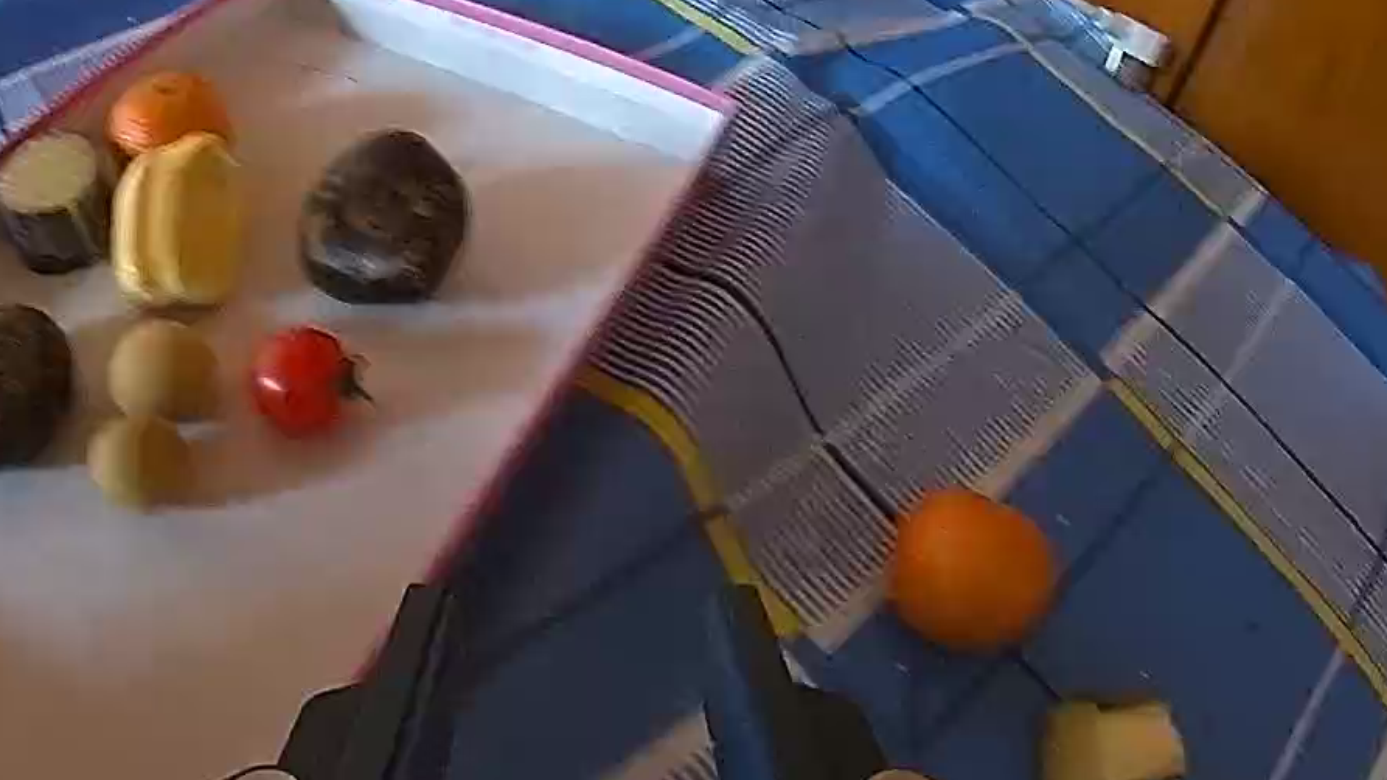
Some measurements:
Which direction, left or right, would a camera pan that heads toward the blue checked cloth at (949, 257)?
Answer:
right
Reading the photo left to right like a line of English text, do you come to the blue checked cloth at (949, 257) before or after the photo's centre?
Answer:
after
